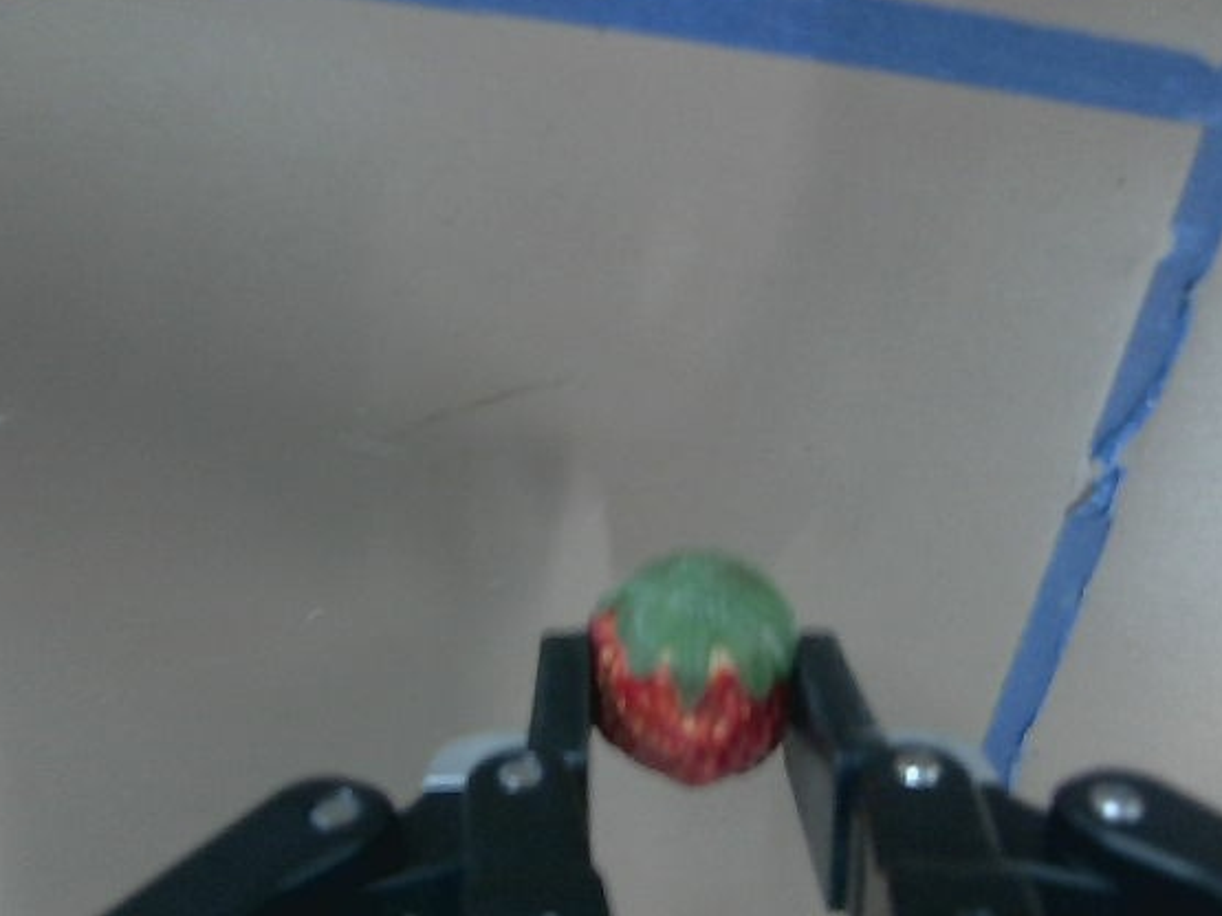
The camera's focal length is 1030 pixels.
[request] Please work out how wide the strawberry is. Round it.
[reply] 1 inch
